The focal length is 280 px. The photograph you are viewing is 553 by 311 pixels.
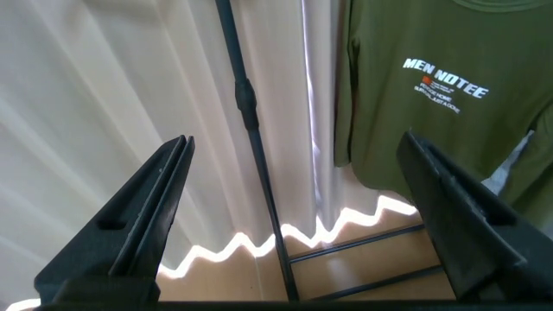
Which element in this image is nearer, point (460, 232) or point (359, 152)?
point (460, 232)

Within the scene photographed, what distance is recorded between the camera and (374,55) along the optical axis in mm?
570

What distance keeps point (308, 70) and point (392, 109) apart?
0.202 meters

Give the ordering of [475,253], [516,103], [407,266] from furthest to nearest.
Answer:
1. [407,266]
2. [516,103]
3. [475,253]

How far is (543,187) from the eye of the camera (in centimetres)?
44.8

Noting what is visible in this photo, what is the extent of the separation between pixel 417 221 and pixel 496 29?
2.835 feet

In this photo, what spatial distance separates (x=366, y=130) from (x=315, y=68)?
0.211 metres

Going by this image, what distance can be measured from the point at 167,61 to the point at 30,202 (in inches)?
21.60

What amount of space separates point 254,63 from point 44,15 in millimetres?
393

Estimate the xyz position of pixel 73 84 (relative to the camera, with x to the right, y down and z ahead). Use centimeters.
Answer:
(-41.5, -14.7, 58.7)

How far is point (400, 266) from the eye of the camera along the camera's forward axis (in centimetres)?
101.3

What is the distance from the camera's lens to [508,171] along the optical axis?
498mm

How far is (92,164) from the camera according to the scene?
0.719m

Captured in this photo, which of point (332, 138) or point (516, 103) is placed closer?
point (516, 103)

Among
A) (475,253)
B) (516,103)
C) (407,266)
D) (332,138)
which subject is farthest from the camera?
(407,266)

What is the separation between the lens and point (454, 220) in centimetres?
11.2

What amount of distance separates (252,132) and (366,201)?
725mm

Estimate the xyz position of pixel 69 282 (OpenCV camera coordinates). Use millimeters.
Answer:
(-62, 39, 85)

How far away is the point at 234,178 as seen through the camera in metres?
0.867

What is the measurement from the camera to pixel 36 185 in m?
0.714

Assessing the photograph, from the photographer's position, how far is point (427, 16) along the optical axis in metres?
0.458

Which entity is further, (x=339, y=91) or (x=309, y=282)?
(x=309, y=282)

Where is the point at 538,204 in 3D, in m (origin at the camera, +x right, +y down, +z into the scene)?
(0.447, 0.084, 0.468)
